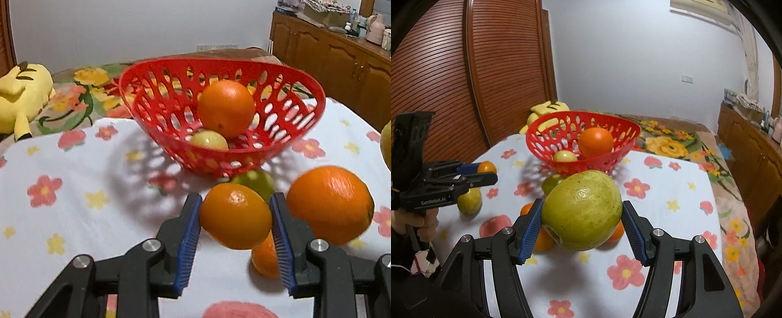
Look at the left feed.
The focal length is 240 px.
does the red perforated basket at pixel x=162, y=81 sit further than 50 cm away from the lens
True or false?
false
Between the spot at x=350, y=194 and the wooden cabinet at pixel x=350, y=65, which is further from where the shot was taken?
wooden cabinet at pixel x=350, y=65
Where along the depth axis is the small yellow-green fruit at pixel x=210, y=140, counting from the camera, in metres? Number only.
0.272
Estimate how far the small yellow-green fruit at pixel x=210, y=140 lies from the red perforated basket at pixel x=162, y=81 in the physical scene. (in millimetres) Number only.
131
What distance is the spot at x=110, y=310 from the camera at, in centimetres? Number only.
16.9
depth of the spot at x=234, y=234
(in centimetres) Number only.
10.0
